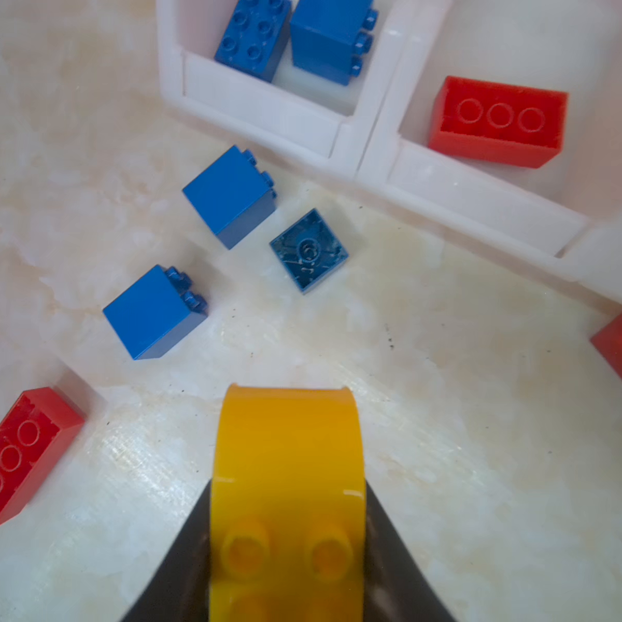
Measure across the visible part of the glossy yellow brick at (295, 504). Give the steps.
True size ≈ 3.1 cm
Endpoints: (211, 503), (365, 506)
Size in the image = √((365 - 211)² + (506 - 503)²) = 154 px
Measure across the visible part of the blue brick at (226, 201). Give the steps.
True size ≈ 3.9 cm
Endpoints: (204, 221), (260, 172)
Size in the image = √((260 - 204)² + (221 - 172)²) = 74 px
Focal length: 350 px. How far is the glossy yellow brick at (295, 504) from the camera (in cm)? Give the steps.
Depth = focal length × true size / size in the image = 350 × 3.1 / 154 = 7.0 cm
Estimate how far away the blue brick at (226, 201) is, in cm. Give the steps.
Depth = focal length × true size / size in the image = 350 × 3.9 / 74 = 18.4 cm
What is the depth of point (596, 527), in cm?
18.7
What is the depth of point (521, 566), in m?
0.187
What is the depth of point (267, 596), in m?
0.068
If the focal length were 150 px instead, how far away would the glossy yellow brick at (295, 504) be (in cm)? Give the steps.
Depth = focal length × true size / size in the image = 150 × 3.1 / 154 = 3.0 cm
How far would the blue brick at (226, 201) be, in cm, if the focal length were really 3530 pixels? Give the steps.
Depth = focal length × true size / size in the image = 3530 × 3.9 / 74 = 186.0 cm
